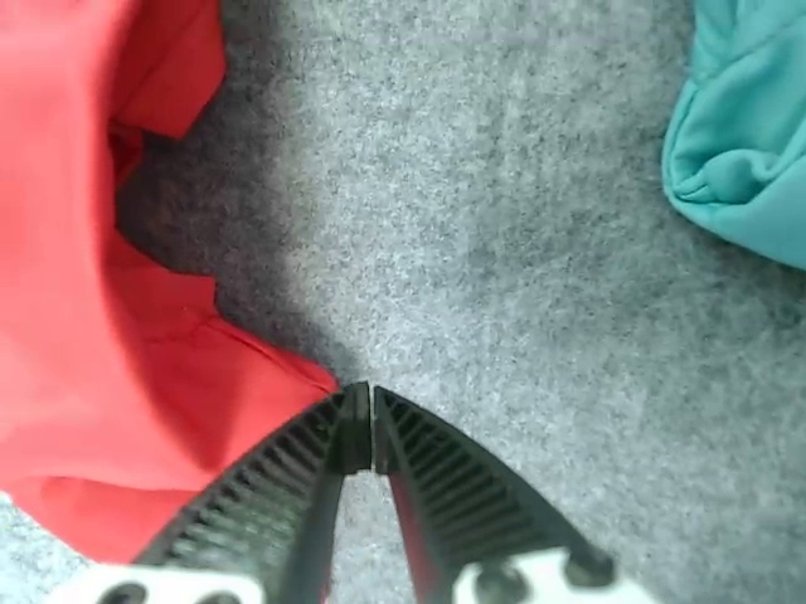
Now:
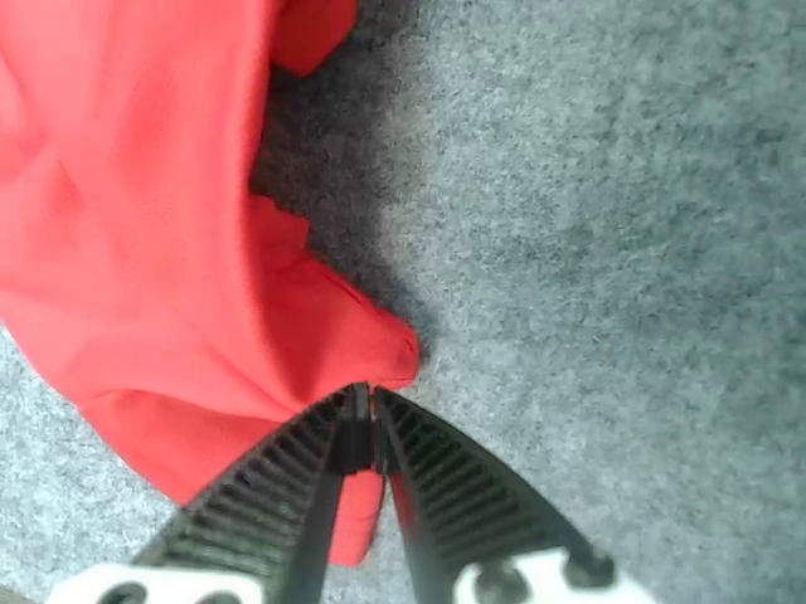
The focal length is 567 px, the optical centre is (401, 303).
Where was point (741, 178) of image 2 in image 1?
[630, 179]
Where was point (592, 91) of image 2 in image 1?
[471, 112]
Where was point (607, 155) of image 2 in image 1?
[497, 174]
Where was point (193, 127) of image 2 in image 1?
[48, 215]
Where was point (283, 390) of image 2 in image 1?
[191, 464]
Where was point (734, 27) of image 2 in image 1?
[600, 30]
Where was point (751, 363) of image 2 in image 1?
[669, 363]
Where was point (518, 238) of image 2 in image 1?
[422, 268]
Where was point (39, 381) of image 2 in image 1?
out of view
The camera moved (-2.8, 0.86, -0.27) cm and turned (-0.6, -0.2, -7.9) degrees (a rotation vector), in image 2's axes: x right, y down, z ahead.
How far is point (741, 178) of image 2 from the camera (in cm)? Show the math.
Same point in image 1: (630, 179)
Lens distortion: small
Without the rotation = (630, 179) rotated by (0.6, 0.2, 7.9) degrees = (648, 206)
Shift in x = 648 - 741 = -93 px
Pixels from centre = 648 - 401 = 247 px
Depth = (focal length * move right - pixels from centre * move ahead) / shift = (567 * (-2.8) - 247 * (-0.27)) / (-93) = (-1587.6 - (-66.69)) / (-93) = -1520.91 / (-93) = 16.4 cm
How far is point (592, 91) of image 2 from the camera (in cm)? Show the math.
Same point in image 1: (471, 112)
Lens distortion: small
Without the rotation = (471, 112) rotated by (0.6, 0.2, 7.9) degrees = (499, 117)
Shift in x = 499 - 592 = -93 px
Pixels from centre = 499 - 401 = 98 px
Depth = (focal length * move right - pixels from centre * move ahead) / shift = (567 * (-2.8) - 98 * (-0.27)) / (-93) = (-1587.6 - (-26.46)) / (-93) = -1561.14 / (-93) = 16.8 cm
